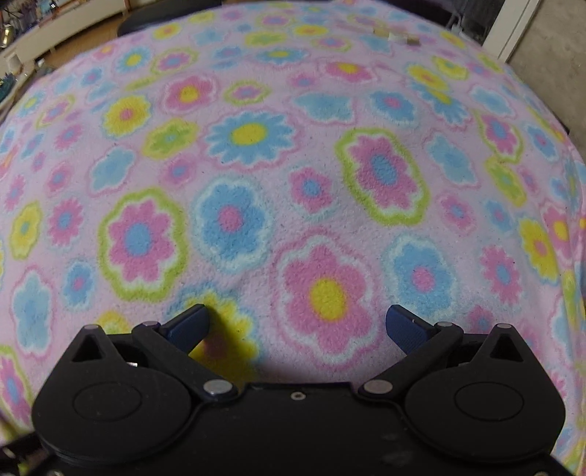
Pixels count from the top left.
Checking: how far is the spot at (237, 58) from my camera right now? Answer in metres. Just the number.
0.261
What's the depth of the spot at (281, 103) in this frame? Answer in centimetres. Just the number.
20.4
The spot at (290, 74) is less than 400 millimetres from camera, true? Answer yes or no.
Yes
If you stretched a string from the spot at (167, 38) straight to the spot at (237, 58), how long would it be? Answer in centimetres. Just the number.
17.0
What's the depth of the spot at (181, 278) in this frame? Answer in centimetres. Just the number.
14.3
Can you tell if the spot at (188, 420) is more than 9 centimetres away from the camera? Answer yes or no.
No
